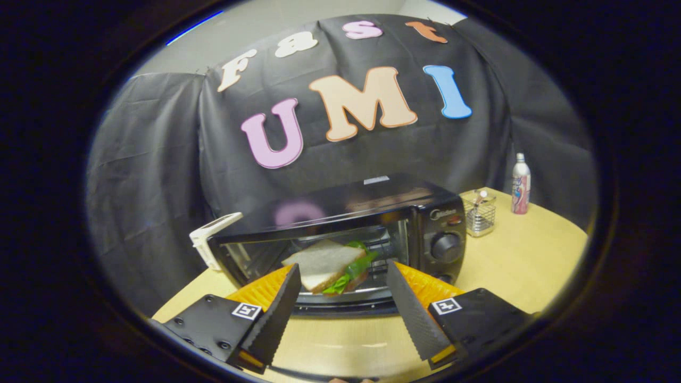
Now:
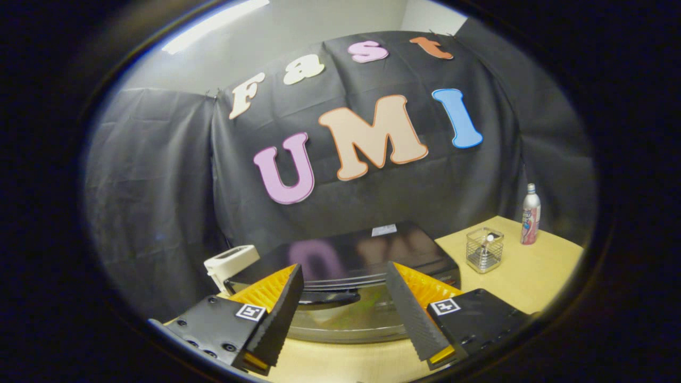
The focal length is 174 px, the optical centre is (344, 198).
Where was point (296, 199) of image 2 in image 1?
[283, 162]
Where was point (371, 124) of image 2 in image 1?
[362, 90]
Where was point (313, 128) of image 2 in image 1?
[303, 94]
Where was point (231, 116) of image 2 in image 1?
[219, 89]
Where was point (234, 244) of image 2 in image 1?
[220, 215]
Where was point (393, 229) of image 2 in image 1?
[386, 178]
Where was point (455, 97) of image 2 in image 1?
[446, 73]
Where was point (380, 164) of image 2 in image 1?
[369, 126]
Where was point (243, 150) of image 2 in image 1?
[231, 118]
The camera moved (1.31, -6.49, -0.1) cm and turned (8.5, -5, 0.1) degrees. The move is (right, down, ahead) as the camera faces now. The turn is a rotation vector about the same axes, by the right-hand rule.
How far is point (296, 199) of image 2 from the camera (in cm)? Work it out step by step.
Same point in image 1: (283, 162)
Lens distortion: too large to triangulate
Estimated depth ≈ 69.6 cm
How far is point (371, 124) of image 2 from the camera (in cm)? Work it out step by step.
Same point in image 1: (362, 90)
Lens distortion: too large to triangulate
Estimated depth ≈ 58.3 cm
